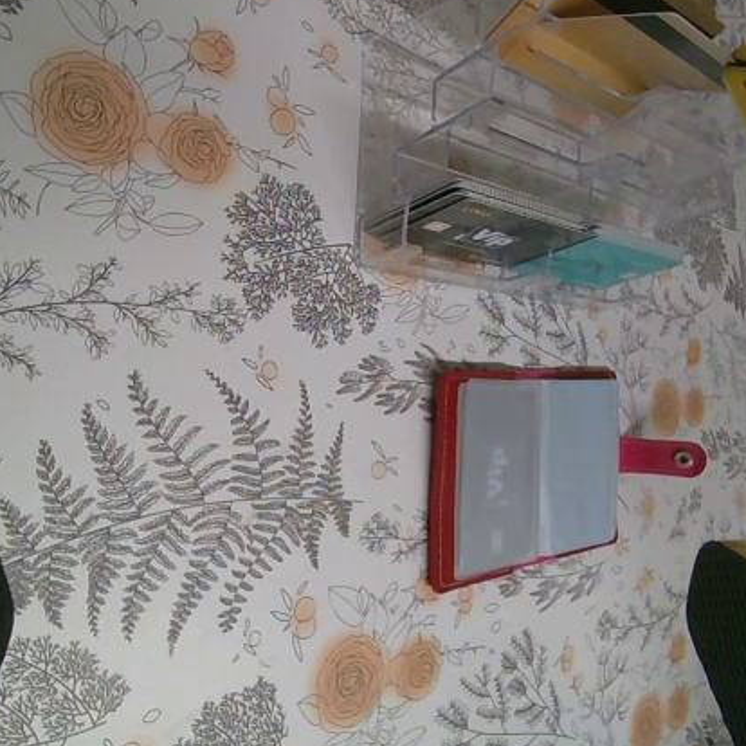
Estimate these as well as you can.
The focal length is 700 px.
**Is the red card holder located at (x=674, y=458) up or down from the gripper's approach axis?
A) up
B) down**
B

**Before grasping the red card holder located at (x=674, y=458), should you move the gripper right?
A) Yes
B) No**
A

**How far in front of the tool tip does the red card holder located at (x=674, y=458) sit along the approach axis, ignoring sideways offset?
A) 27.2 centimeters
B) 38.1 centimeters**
A

